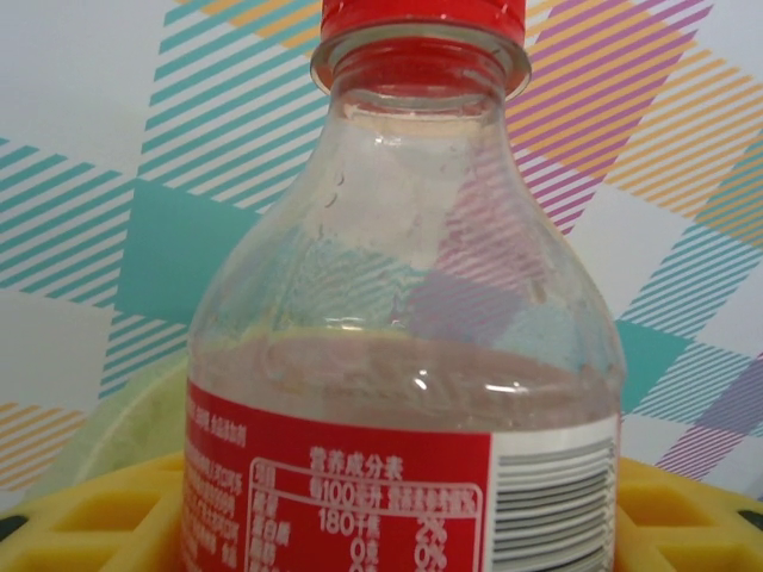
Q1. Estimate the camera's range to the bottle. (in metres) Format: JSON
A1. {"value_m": 0.052}

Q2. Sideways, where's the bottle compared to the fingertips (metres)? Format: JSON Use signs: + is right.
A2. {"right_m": 0.003}

